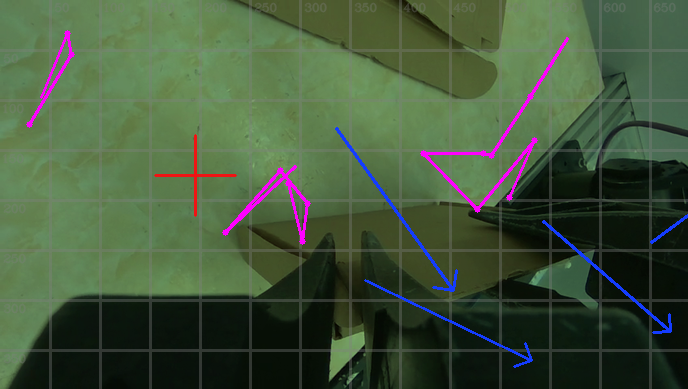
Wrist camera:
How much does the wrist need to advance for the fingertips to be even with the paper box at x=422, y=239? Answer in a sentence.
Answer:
Along the gripper's pointing direction, the paper box at x=422, y=239 lies ahead of the fingertips by 3.0 cm.
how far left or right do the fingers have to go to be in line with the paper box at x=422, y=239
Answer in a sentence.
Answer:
The TCP must translate sideways to align with the paper box at x=422, y=239, by 4.2 cm to the right.
